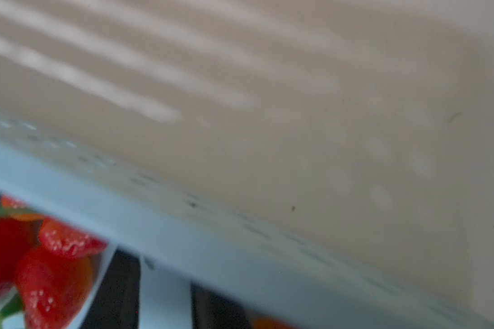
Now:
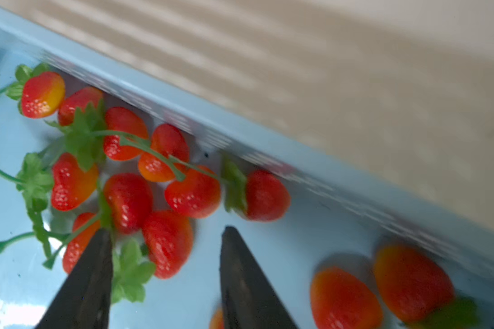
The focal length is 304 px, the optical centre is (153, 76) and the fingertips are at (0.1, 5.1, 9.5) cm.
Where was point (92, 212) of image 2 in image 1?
out of view
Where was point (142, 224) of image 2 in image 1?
[12, 273]
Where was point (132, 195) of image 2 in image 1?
out of view
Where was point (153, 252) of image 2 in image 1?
[26, 310]
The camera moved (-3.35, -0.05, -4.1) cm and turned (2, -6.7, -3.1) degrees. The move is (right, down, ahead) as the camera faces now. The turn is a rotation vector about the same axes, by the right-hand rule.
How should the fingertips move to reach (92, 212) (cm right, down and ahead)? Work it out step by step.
Match in image 1: out of view, so can't triangulate
Estimated depth ≈ 15.3 cm
Right of the camera ≈ -3.1 cm
Down from the camera ≈ 6.4 cm
Offset = (right, down, depth) - fingertips = (-3.1, 6.4, 15.3) - (0.1, 5.1, 9.5) = (-3.2, 1.3, 5.8) cm
Would closing now pinch that exact spot? no
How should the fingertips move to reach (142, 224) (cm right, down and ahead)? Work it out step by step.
Match in image 1: (12, 273)
Lens distortion: small
Corrected for the turn = (12, 273) rotated by (-2, 6.7, 3.1) degrees = (40, 272)
Disparity in x = 40 - 142 = -102 px
Pixels from centre = 40 - 153 = -113 px
Depth = (focal length · move right - pixels from centre · move ahead) / disparity = (304 · (-3.35) - (-113) · (-4.1)) / (-102) = (-1018.4 - 463.3) / (-102) = -1481.7 / (-102) = 14.5 cm
Right of the camera ≈ -0.5 cm
Down from the camera ≈ 6.6 cm
Offset = (right, down, depth) - fingertips = (-0.5, 6.6, 14.5) - (0.1, 5.1, 9.5) = (-0.6, 1.5, 5.0) cm
Would closing now pinch that exact spot? no
